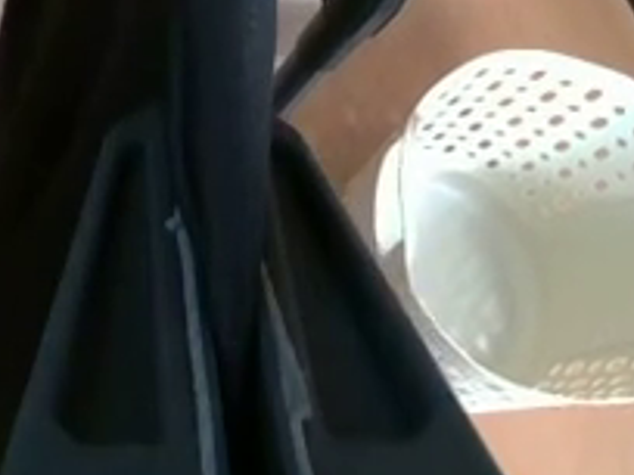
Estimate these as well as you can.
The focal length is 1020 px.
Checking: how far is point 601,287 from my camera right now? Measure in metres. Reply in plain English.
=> Somewhere near 1.26 m.
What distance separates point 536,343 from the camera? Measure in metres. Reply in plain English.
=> The camera is 1.27 m from point 536,343.
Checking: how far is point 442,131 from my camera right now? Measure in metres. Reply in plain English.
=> Around 1.24 m.
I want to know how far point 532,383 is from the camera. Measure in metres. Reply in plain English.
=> Somewhere near 1.23 m.
